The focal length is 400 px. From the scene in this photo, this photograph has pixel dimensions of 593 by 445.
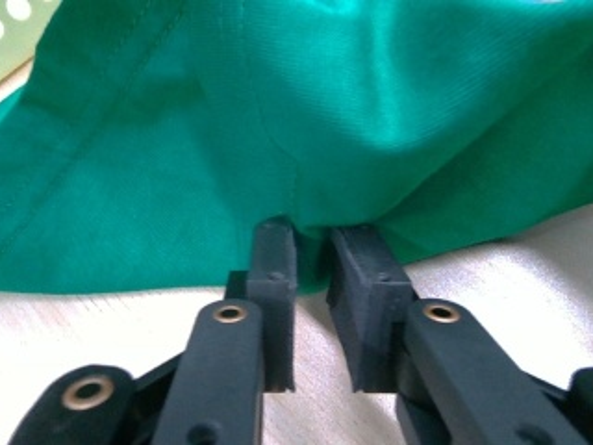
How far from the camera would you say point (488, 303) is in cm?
11.3

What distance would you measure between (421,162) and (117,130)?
0.294ft

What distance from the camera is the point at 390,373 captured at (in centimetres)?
7.6

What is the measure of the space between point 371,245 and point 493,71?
3.9 cm

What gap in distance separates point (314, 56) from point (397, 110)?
0.024m

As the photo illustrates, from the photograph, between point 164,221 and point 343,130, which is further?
point 164,221

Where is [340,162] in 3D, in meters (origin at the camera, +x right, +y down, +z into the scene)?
(0.008, -0.012, 0.078)

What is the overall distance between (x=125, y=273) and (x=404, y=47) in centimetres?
10.5

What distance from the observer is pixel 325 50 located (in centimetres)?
8.3

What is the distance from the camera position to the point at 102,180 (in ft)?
0.406

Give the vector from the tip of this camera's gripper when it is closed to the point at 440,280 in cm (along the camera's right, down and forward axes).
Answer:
(3.9, 1.0, 0.5)

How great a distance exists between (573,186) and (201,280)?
4.13 inches

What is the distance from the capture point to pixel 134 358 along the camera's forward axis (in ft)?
0.393

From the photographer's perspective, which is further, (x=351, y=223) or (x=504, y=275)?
(x=504, y=275)

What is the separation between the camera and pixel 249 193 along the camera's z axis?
10.1cm

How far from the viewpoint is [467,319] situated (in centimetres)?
6.6

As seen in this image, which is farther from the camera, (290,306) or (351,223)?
(351,223)

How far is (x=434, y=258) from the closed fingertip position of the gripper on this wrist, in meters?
0.038

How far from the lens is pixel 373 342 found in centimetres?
7.4

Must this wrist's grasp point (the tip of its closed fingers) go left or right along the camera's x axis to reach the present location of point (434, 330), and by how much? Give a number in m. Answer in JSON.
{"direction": "right", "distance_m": 0.019}

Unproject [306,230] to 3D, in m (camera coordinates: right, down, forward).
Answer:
(0.002, 0.002, 0.097)

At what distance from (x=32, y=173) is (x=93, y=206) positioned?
0.020 m

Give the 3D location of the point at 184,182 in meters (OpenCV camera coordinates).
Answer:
(-0.033, -0.012, 0.118)

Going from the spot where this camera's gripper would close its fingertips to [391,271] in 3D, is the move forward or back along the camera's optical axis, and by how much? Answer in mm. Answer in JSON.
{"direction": "back", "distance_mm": 37}

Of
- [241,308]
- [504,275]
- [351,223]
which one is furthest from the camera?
[504,275]

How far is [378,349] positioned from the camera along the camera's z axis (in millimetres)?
75

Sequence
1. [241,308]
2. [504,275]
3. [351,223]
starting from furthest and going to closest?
1. [504,275]
2. [351,223]
3. [241,308]
